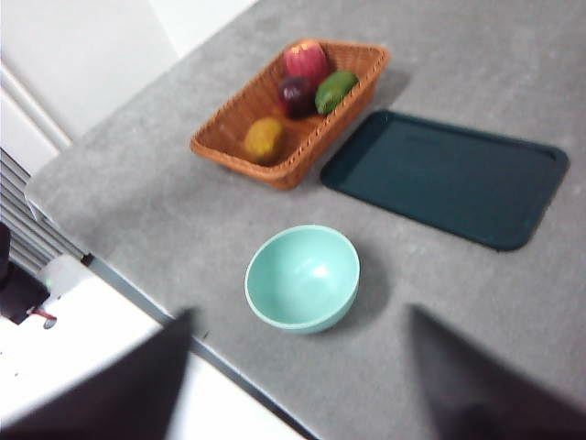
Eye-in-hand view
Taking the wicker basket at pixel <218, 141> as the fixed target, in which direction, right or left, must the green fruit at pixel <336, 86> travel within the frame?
left
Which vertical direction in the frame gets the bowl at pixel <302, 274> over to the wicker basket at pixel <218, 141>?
up
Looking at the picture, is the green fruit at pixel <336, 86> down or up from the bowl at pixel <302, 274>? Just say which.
up
